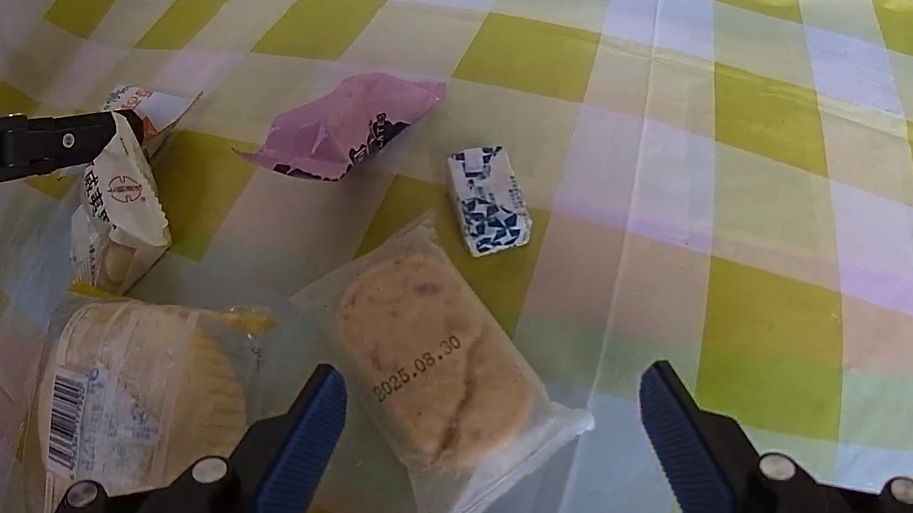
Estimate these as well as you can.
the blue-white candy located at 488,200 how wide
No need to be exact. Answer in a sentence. I'd say 2 centimeters.
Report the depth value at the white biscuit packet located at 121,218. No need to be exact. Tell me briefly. Close to 13 centimeters.
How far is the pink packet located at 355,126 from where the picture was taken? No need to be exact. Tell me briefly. Estimated at 15 centimeters.
